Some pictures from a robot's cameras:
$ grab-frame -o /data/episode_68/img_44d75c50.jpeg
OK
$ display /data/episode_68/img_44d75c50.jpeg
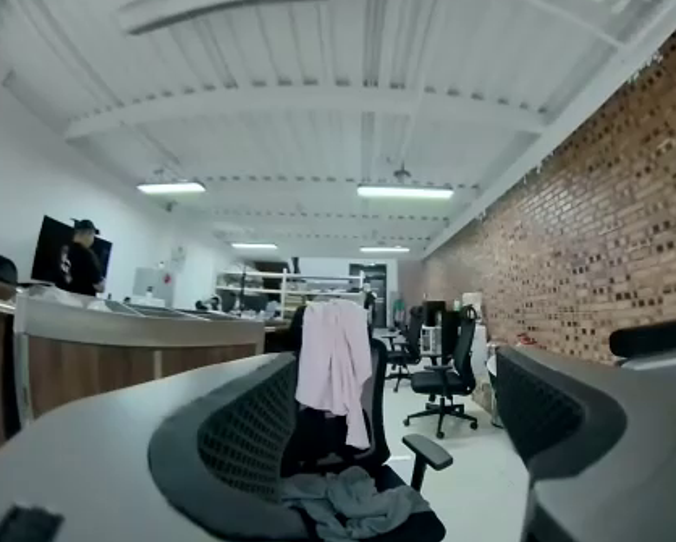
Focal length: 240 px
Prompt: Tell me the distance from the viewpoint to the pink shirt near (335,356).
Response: 1.0m.

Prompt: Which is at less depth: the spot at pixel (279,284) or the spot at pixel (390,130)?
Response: The spot at pixel (390,130).

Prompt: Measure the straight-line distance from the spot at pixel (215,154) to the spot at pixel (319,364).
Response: 3.1m.

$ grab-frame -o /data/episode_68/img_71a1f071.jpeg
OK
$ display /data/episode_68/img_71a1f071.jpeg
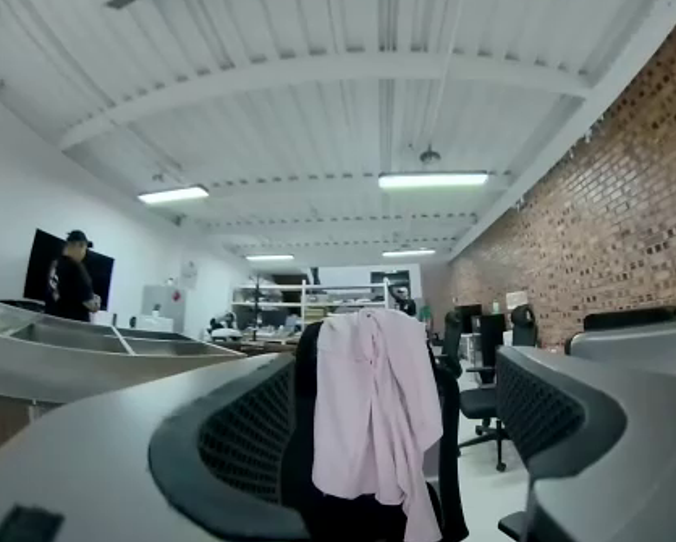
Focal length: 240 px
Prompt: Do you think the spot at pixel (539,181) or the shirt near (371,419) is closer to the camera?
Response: The shirt near (371,419).

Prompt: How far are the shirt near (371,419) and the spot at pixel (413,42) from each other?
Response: 2.1m.

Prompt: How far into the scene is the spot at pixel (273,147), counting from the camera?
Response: 2.5m.

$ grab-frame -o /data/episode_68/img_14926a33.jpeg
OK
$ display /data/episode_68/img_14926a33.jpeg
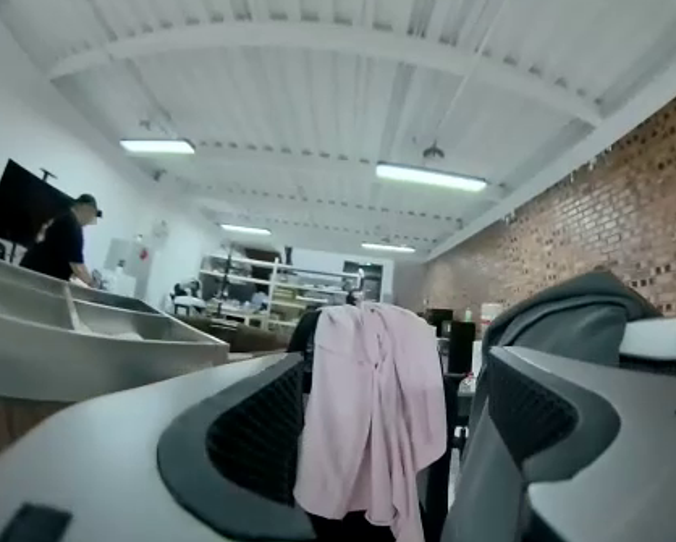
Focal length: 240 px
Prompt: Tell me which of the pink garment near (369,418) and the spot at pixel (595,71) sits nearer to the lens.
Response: The pink garment near (369,418).

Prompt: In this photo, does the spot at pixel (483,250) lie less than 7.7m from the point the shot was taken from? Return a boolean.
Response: True

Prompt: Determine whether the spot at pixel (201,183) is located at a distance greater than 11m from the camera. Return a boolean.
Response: False

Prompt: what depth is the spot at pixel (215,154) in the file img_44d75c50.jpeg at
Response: 2.9m.

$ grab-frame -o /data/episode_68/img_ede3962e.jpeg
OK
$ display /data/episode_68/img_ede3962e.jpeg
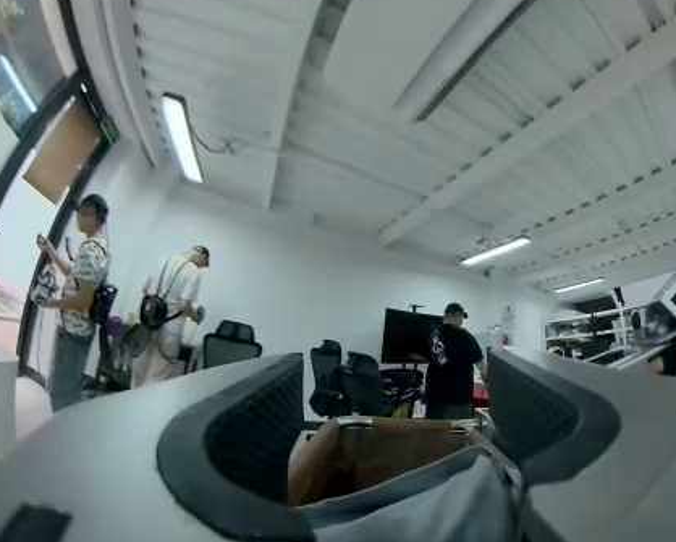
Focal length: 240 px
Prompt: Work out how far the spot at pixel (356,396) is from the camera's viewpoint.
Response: 2.0m.

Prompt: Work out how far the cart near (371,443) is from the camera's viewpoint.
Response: 0.5m.

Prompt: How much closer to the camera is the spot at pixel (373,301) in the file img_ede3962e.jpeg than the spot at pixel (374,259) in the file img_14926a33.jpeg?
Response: 1.2m.

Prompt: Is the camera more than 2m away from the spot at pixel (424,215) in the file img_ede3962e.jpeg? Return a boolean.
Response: True

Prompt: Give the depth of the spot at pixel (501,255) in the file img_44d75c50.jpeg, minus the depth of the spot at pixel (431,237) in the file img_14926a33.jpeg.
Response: -1.8m.

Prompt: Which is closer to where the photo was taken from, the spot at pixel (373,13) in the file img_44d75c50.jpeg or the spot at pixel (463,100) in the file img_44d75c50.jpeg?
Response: The spot at pixel (373,13) in the file img_44d75c50.jpeg.

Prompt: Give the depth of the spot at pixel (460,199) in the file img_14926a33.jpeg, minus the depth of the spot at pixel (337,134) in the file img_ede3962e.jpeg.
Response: 1.3m.

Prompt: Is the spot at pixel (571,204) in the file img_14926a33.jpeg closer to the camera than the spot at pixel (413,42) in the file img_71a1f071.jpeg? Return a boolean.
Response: False

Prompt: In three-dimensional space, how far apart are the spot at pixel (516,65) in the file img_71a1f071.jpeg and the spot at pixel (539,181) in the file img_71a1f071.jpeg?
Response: 1.4m.

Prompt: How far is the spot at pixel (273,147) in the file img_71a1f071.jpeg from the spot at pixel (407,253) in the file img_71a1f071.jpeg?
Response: 3.2m.

